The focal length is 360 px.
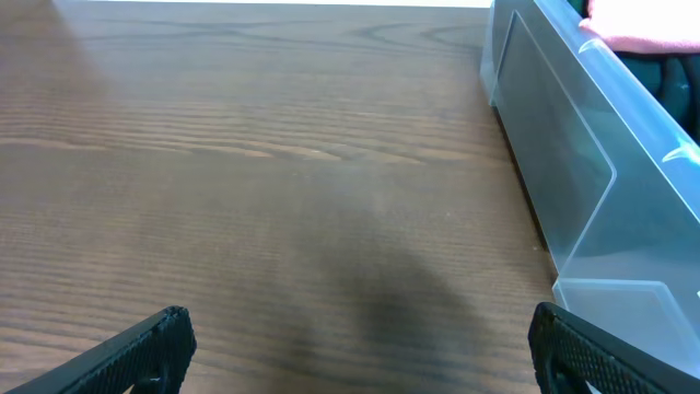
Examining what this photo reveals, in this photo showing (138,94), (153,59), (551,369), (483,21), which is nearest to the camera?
(551,369)

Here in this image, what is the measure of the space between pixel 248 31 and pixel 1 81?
0.958 ft

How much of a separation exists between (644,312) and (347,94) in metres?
0.31

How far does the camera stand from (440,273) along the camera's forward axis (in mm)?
240

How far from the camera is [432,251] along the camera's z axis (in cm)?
25.2

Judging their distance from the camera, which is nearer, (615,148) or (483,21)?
(615,148)

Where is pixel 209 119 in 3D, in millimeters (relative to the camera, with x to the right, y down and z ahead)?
(-144, -79, 355)

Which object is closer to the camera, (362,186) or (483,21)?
(362,186)

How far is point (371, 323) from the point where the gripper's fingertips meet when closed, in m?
0.13

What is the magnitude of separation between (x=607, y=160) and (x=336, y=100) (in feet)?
0.88

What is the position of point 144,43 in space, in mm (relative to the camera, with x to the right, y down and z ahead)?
(-278, -207, 469)

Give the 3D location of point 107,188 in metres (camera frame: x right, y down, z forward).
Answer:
(-0.207, -0.008, 0.296)

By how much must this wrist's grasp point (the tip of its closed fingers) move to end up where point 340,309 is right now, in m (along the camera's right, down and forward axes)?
(-0.007, 0.037, 0.129)

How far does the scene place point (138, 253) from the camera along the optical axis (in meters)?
0.25

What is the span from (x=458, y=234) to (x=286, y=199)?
13.6 centimetres

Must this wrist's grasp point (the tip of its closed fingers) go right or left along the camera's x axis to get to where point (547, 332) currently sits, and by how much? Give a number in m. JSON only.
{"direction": "right", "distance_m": 0.049}

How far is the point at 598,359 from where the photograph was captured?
0.226 ft

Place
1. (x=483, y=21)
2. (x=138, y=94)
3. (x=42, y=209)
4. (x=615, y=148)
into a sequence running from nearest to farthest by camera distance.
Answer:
(x=615, y=148) < (x=42, y=209) < (x=138, y=94) < (x=483, y=21)

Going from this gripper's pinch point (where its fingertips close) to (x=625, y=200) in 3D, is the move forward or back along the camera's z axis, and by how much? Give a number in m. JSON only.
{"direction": "forward", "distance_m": 0.055}

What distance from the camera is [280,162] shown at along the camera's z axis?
1.027 feet

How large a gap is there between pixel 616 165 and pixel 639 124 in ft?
0.07

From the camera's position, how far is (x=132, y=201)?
0.938 ft

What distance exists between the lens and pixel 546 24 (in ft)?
0.67

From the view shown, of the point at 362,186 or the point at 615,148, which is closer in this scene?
the point at 615,148

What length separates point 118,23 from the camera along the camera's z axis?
20.14 inches

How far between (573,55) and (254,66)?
0.35 meters

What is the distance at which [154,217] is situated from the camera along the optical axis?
275mm
